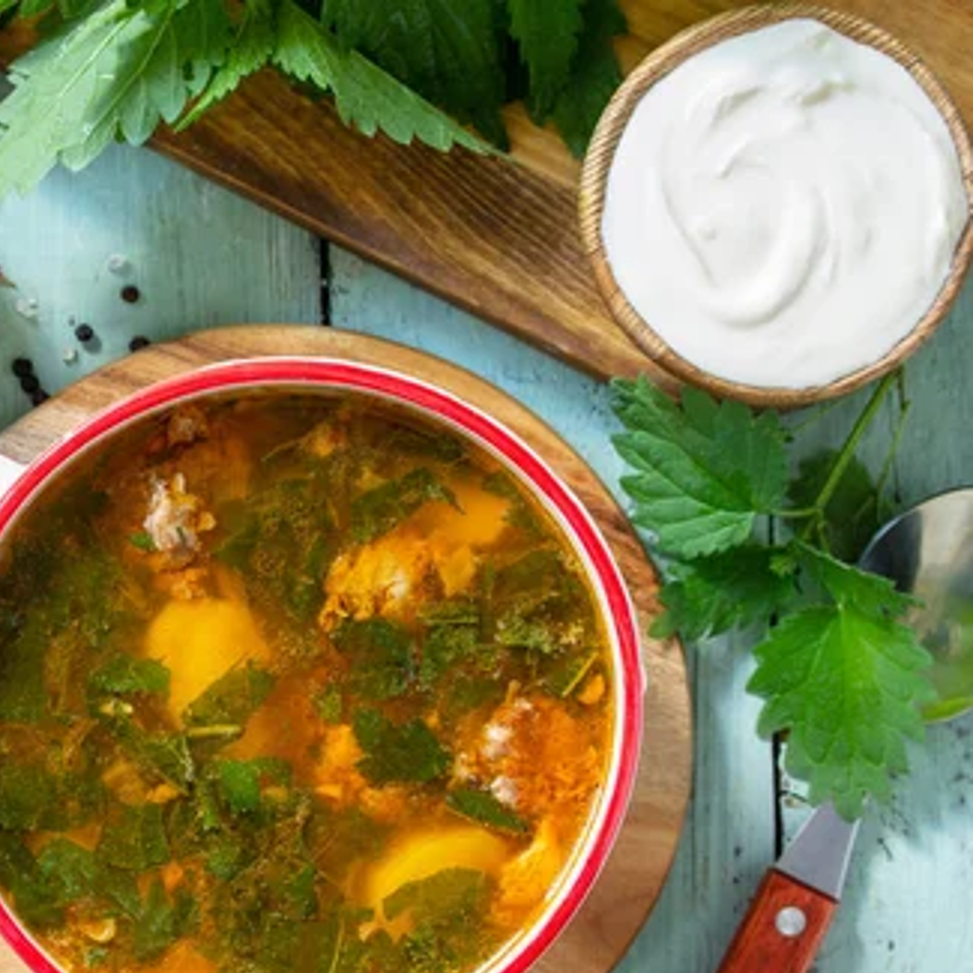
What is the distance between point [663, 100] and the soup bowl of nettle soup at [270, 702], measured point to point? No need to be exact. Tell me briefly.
Estimated: 165 mm.
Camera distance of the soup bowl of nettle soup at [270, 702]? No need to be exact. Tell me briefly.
The camera is 709 mm from the soup bowl of nettle soup at [270, 702].
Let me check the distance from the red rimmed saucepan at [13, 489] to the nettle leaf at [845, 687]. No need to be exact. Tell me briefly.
Roughly 196 mm in a straight line.
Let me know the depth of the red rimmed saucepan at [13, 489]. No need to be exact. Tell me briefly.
Looks like 694 mm.
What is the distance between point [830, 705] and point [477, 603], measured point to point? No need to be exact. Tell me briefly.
89 mm
